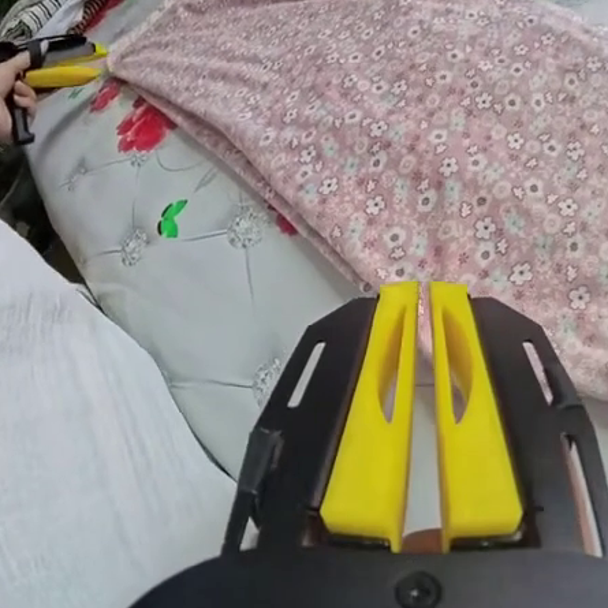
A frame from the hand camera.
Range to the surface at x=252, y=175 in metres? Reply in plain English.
Roughly 0.302 m.
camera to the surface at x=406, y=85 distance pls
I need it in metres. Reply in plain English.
0.261 m or so.
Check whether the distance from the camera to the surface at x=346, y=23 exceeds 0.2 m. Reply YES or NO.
YES
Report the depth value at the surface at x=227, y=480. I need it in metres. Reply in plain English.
About 0.244 m from the camera.
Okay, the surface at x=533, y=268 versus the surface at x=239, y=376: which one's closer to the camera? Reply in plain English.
Pretty sure it's the surface at x=533, y=268.
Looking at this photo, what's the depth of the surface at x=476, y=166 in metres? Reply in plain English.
Approximately 0.220 m.
